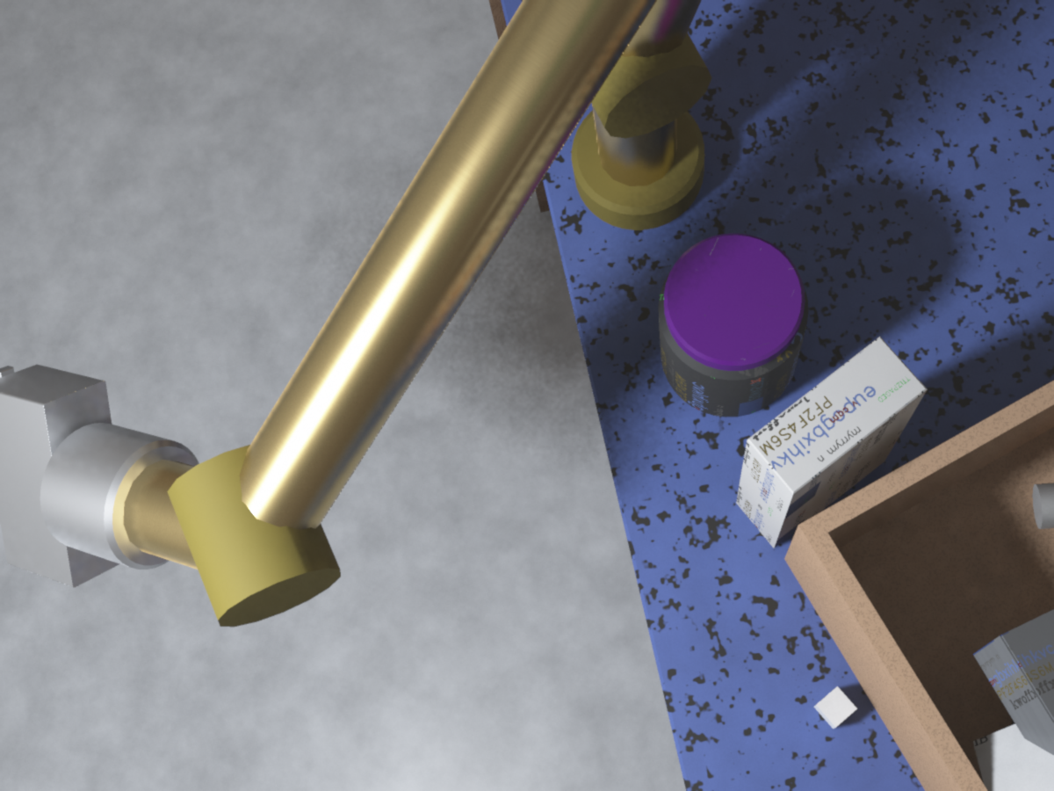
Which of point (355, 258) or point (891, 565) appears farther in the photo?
point (355, 258)

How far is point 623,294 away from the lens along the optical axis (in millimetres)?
988

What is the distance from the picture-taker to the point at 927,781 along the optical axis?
2.831 ft

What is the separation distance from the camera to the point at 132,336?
182.4 cm

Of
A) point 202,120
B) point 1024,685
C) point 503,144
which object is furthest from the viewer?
point 202,120

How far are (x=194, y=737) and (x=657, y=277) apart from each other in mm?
960

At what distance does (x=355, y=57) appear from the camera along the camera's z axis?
6.211 ft

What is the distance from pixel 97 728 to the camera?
170.1 centimetres

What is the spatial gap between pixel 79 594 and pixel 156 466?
3.376 feet

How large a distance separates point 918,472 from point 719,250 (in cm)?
17.1

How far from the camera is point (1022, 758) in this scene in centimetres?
77.5

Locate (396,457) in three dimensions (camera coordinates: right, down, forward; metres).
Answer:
(-0.154, 0.073, 1.749)

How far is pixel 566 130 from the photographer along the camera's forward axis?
0.68 metres

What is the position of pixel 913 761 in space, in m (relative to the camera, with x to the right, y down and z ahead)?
(0.227, 0.215, 0.873)

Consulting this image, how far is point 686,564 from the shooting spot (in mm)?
937

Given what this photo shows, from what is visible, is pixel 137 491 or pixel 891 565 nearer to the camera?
pixel 137 491

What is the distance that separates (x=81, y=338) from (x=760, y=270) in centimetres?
118.4
